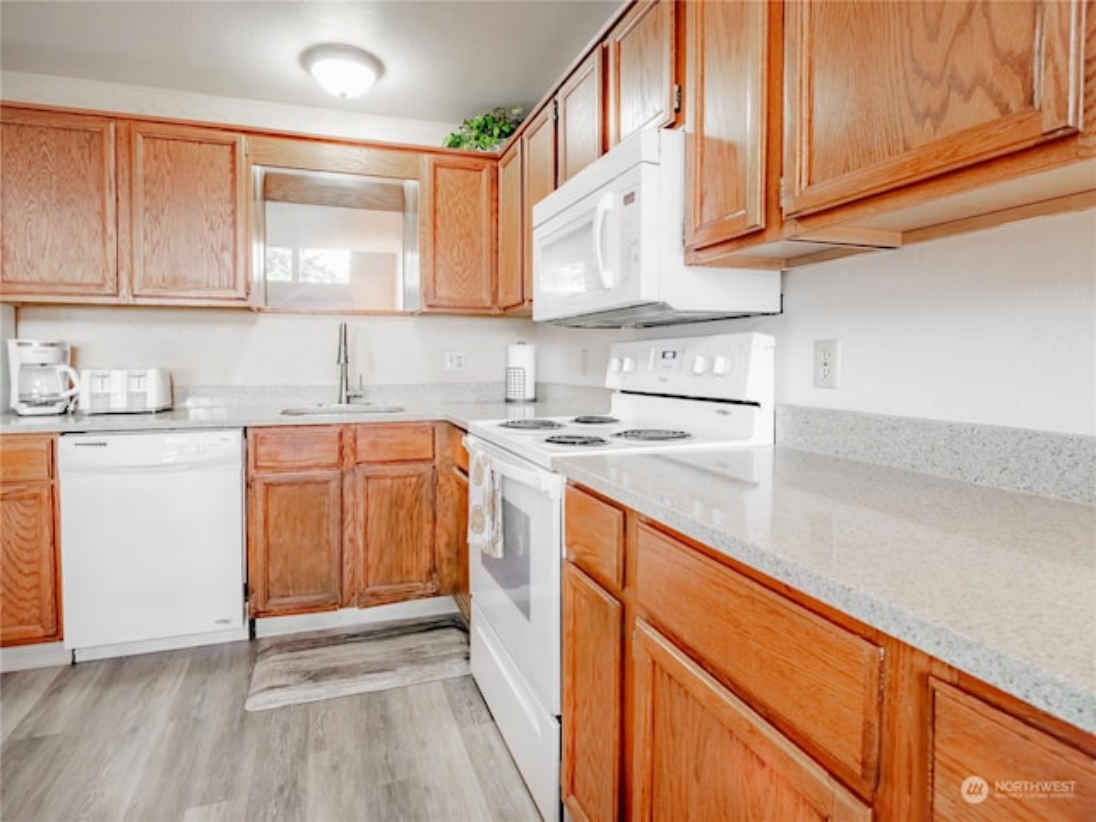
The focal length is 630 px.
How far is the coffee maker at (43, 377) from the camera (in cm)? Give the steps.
Edge pixels: (43, 340), (43, 415)
True size: about 29.4 cm
Apparent size = 415 - 340 = 75 px
Depth = focal length * true size / apparent size = 630 * 29.4 / 75 = 247.0 cm
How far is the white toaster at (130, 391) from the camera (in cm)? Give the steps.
Edge pixels: (78, 391), (172, 390)
True size: about 38.0 cm
Apparent size = sqrt((172 - 78)^2 + (391 - 390)^2) = 94 px
Depth = focal length * true size / apparent size = 630 * 38.0 / 94 = 254.7 cm
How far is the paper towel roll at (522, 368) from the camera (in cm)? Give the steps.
Edge pixels: (520, 341), (520, 402)
True size: about 30.3 cm
Apparent size = 402 - 341 = 61 px
Depth = focal length * true size / apparent size = 630 * 30.3 / 61 = 312.9 cm
